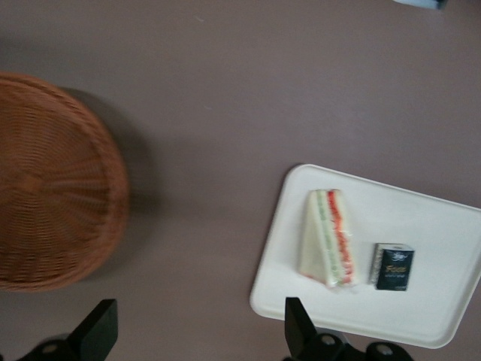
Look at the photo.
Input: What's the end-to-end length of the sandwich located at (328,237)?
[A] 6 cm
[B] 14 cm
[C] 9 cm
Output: B
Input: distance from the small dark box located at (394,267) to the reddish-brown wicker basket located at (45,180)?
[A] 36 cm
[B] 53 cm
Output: B
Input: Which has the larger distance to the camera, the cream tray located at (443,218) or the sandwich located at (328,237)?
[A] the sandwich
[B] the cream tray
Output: B
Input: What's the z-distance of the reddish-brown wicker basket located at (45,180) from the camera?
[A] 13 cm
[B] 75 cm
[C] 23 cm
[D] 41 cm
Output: D
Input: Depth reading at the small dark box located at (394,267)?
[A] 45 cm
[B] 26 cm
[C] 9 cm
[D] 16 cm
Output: A
